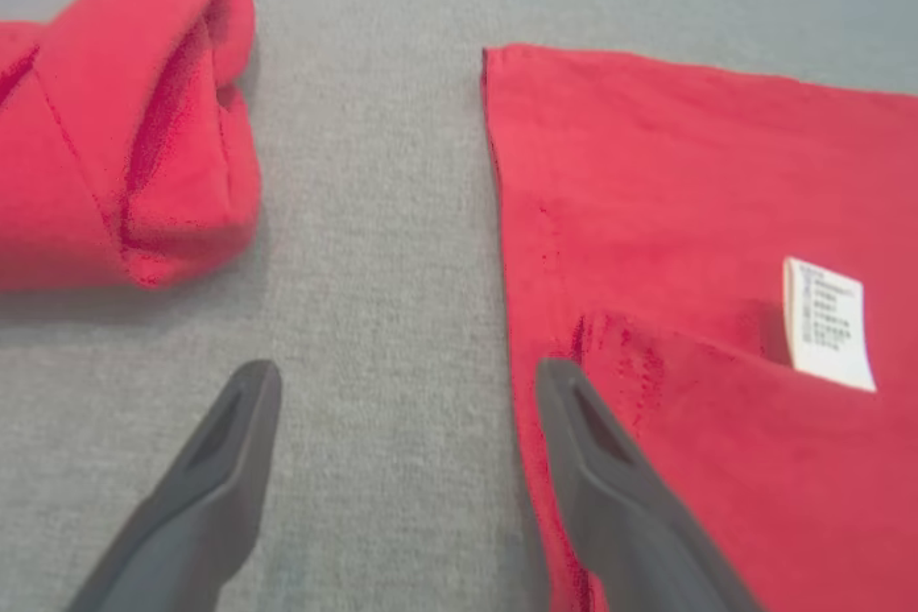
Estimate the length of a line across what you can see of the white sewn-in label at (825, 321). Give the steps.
Real size ~ 2.9 cm
Endpoints: (819, 267), (832, 380)
Size in pixels = sqrt((832 - 819)**2 + (380 - 267)**2) = 114 px
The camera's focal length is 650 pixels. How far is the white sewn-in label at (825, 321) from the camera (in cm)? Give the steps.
Distance from the camera = focal length * real size / size in pixels = 650 * 2.9 / 114 = 16.5 cm
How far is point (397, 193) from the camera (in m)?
0.199
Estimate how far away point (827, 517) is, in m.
0.140
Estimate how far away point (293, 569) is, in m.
0.132
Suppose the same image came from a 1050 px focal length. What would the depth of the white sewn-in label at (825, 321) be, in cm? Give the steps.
Distance from the camera = focal length * real size / size in pixels = 1050 * 2.9 / 114 = 26.7 cm
